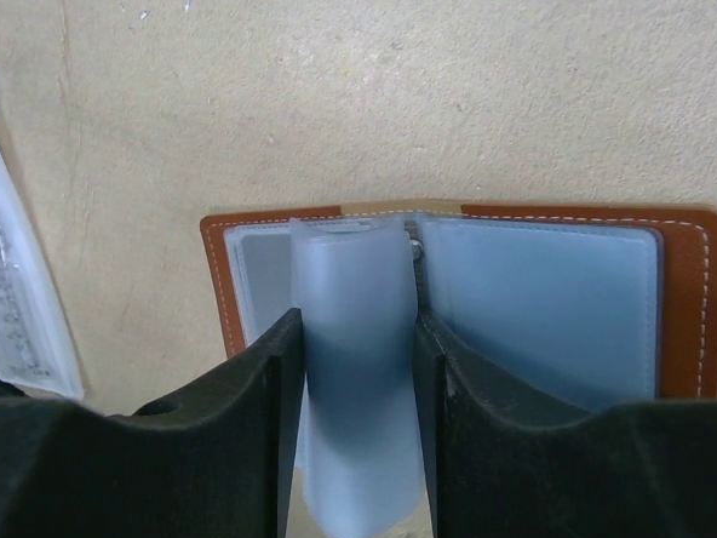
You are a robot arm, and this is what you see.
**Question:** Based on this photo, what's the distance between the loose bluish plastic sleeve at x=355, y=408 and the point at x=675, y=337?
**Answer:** 8.9 centimetres

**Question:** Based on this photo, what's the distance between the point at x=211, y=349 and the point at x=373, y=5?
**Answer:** 14.4 centimetres

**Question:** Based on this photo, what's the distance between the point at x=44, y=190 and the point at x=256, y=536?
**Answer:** 20.1 centimetres

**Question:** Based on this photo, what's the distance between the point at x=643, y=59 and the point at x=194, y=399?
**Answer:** 12.0 centimetres

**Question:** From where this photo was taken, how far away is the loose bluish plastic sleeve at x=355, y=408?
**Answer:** 14.3 centimetres

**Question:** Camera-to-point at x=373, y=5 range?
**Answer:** 13.0 centimetres

